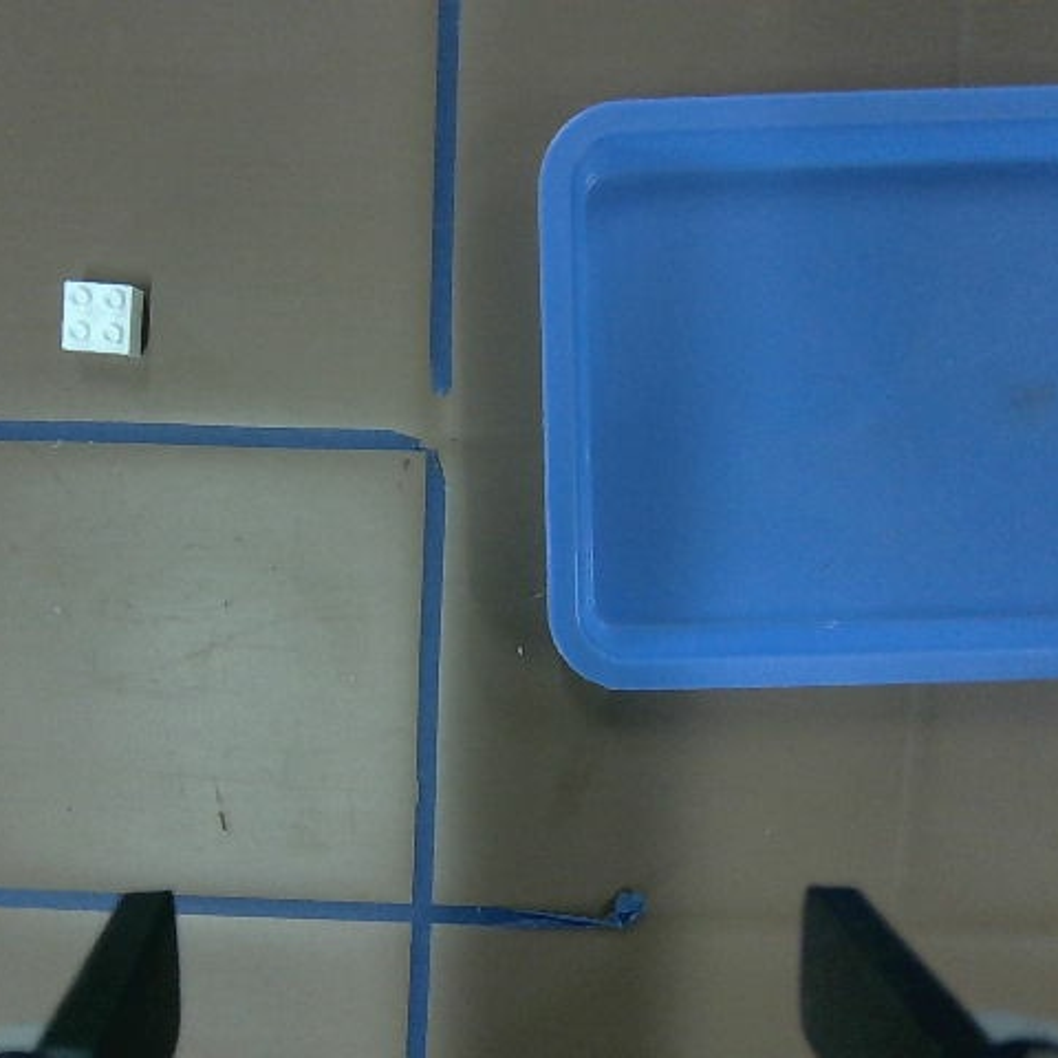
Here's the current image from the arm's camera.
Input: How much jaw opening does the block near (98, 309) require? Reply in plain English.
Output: The true width of the block near (98, 309) is 3.6 centimeters.
